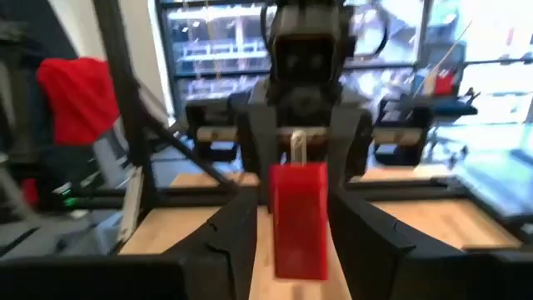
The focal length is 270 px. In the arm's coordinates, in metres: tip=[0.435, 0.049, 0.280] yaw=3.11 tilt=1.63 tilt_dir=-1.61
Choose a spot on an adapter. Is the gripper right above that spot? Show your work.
Adapter: pixel (299, 218)
Going straight down, the gripper lands at: (300, 282)
Error right in the image ≈ 0.001 m
Error up in the image ≈ 0.011 m
Image right, in the arm's axes = (cos(yaw), sin(yaw)) = (cos(3.11), sin(3.11)) = (-1.000, 0.032)
Image up, in the arm's axes = (-sin(yaw), cos(yaw)) = (-0.032, -1.000)
Move = error right × image right + error up × image up = 0.001 × (-1.000, 0.032) + 0.011 × (-0.032, -1.000) = (-0.001, -0.011) m
New position = tip + move = (0.435, 0.049) + (-0.001, -0.011) = (0.434, 0.038) m
Distance to move = √((-0.001)² + (-0.011)²) = 0.011 m
Lined up (within 0.02 m)? 0.011 < 0.02, so yes
